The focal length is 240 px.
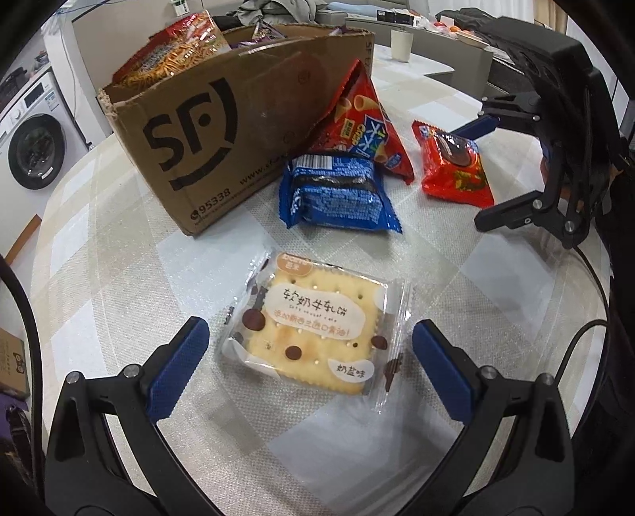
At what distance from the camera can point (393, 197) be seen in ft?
0.547

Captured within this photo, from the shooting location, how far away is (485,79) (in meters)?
0.815

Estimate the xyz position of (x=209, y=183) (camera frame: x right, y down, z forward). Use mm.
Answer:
(-63, -42, 140)

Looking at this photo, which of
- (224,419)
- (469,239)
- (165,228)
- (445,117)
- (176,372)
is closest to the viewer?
(176,372)

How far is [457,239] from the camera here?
5.69 inches

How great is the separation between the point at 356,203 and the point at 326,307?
0.062 m

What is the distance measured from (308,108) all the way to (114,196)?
229 millimetres

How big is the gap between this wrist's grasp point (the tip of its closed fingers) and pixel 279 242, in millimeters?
49

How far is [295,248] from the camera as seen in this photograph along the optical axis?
0.150m

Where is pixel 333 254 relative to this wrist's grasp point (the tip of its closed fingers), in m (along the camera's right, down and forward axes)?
(0.014, -0.032, 0.015)

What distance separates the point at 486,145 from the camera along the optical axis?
0.687 ft

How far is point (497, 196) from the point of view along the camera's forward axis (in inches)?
6.51

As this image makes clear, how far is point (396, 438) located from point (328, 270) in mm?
94

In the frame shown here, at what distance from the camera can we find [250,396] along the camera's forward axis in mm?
102

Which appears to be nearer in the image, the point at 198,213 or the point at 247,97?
the point at 247,97

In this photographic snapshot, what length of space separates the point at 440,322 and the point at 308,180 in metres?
0.112

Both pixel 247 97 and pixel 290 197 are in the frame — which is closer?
pixel 247 97

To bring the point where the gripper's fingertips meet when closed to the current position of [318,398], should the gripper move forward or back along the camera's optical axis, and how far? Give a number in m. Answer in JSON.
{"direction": "back", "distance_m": 0.030}

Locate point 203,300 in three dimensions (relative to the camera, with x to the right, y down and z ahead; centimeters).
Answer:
(-6.3, 3.0, 13.3)

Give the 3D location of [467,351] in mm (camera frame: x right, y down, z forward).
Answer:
(87, 56, 105)

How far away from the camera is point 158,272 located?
0.145 m

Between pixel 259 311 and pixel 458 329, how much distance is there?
0.108 metres

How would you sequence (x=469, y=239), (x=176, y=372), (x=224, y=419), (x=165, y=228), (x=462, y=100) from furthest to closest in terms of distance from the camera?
(x=462, y=100) > (x=165, y=228) > (x=469, y=239) > (x=224, y=419) > (x=176, y=372)

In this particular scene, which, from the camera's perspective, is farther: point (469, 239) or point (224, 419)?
point (469, 239)

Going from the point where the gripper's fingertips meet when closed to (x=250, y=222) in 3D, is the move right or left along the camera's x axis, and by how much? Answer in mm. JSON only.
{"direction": "left", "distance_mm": 41}

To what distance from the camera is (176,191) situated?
12.7 centimetres

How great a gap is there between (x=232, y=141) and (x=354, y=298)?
112 millimetres
